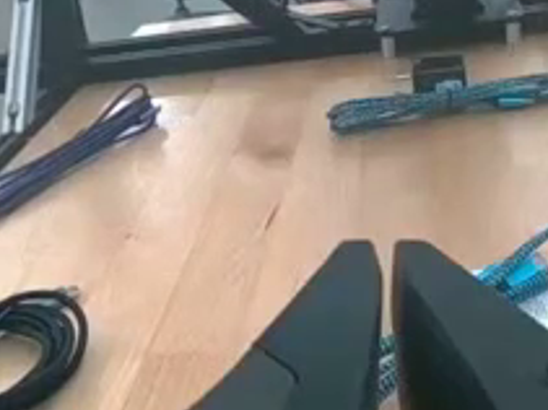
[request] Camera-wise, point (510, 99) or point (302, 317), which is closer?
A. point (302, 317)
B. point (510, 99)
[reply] A.
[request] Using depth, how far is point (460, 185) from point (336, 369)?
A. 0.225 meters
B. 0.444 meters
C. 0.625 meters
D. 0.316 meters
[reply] B.
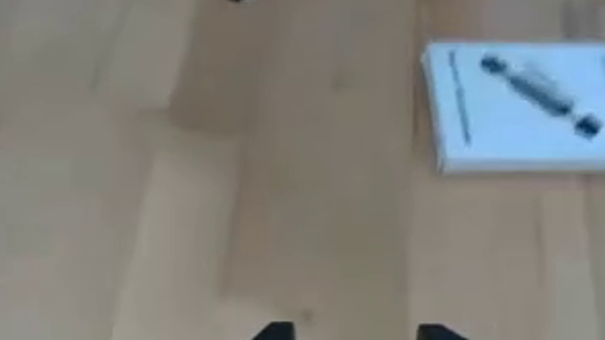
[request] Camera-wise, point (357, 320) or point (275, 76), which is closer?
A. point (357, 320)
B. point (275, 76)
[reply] A.
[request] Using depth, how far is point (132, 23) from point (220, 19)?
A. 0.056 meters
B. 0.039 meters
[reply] A.
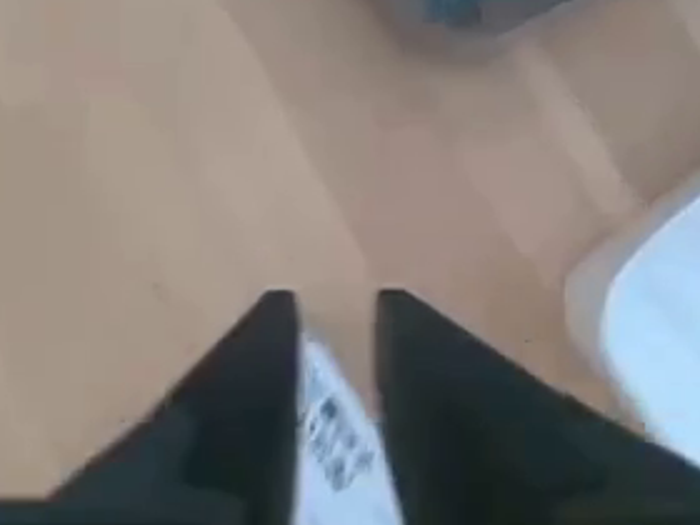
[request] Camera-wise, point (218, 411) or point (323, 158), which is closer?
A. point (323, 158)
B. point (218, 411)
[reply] B.
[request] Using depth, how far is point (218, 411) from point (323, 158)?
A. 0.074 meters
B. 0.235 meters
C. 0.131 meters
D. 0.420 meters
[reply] B.
